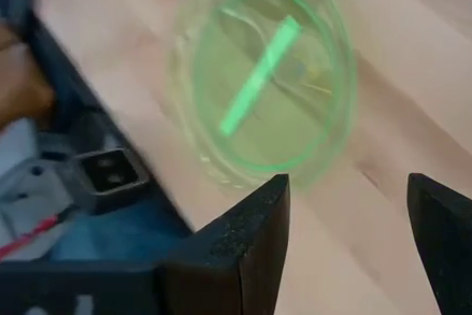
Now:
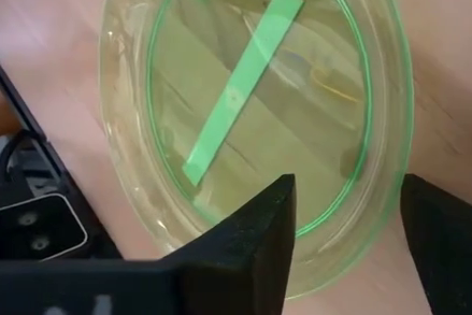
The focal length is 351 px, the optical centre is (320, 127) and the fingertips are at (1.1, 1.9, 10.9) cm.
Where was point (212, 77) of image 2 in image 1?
[241, 68]
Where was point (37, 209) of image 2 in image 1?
[108, 157]
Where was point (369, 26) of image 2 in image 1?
[336, 45]
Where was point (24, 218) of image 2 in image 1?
[100, 162]
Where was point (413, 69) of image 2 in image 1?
[357, 72]
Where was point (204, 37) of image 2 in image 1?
[237, 42]
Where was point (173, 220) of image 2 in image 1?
[212, 157]
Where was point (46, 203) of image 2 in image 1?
[112, 154]
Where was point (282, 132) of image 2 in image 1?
[287, 103]
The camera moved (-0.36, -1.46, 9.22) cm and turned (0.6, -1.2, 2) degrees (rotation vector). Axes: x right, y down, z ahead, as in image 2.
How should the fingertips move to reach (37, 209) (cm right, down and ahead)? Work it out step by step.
Match in image 1: (108, 157)
Lens distortion: small
Without the rotation = (108, 157) rotated by (-0.6, 1.2, -2) degrees = (119, 167)
Shift in x = 119 - 37 = 82 px
Pixels from centre = 119 - 320 = -201 px
Depth = (focal length * move right - pixels from centre * move ahead) / shift = (351 * (-0.36) - (-201) * 9.22) / 82 = (-126.36 - (-1853.22)) / 82 = 1726.86 / 82 = 21.1 cm
Right of the camera ~ -17.3 cm
Down from the camera ~ 4.9 cm
From the fingertips = (right, down, depth) - fingertips = (-17.3, 4.9, 21.1) - (1.1, 1.9, 10.9) = (-18.4, 3.0, 10.2) cm
Would closing now pinch that exact spot? no
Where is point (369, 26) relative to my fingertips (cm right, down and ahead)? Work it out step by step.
Match in image 1: (336, 45)
Lens distortion: small
Without the rotation = (336, 45) rotated by (-0.6, 1.2, -2) degrees = (341, 48)
Shift in x = 341 - 369 = -28 px
Pixels from centre = 341 - 320 = 21 px
Depth = (focal length * move right - pixels from centre * move ahead) / shift = (351 * (-0.36) - 21 * 9.22) / (-28) = (-126.36 - 193.62) / (-28) = -319.98 / (-28) = 11.4 cm
Right of the camera = (x - centre x) * depth / focal length = (369 - 320) * 11.4 / 351 = 1.6 cm
Down from the camera = (y - centre y) * depth / focal length = (26 - 127) * 11.4 / 351 = -3.3 cm
From the fingertips = (right, down, depth) - fingertips = (1.6, -3.3, 11.4) - (1.1, 1.9, 10.9) = (0.5, -5.2, 0.5) cm
Would closing now pinch that exact spot? no
